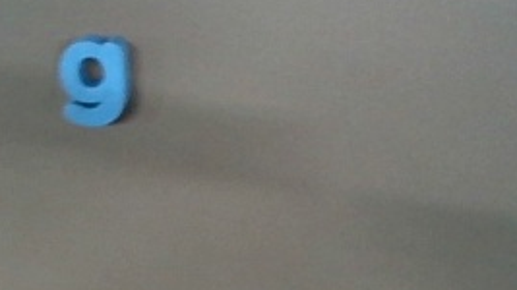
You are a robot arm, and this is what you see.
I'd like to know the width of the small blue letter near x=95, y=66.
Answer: About 26 mm.
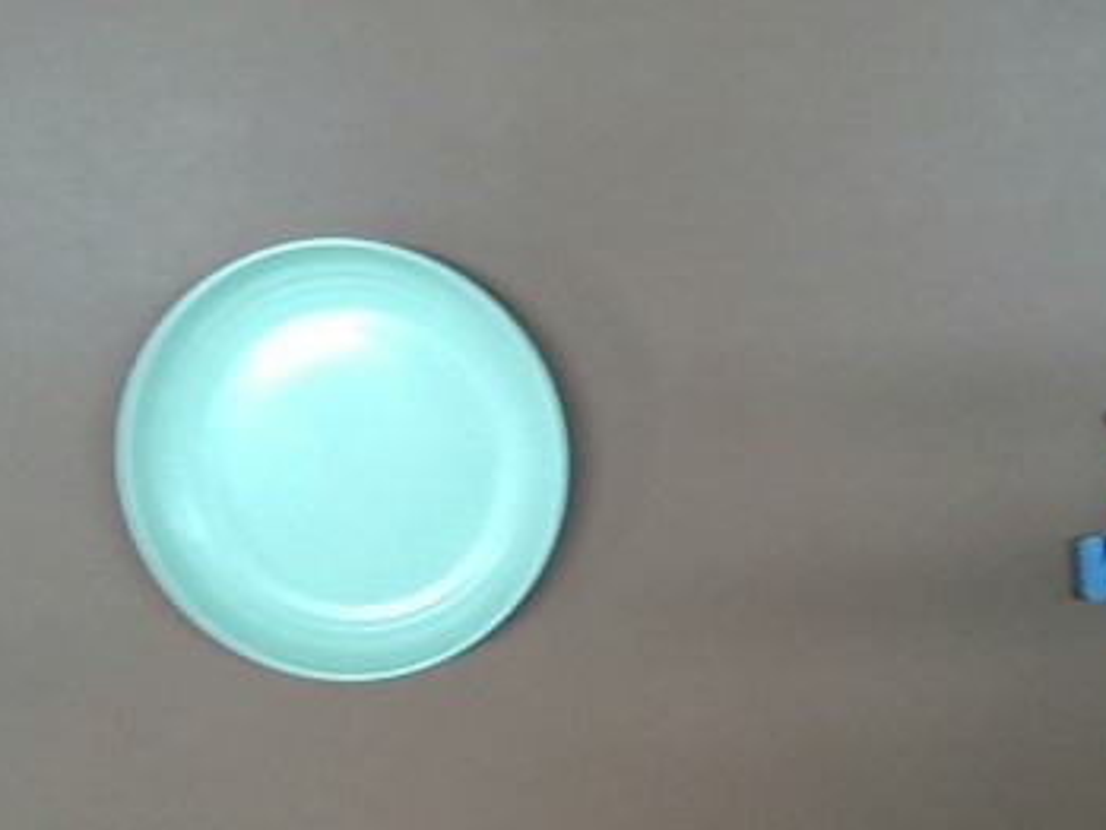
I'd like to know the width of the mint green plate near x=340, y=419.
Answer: About 200 mm.
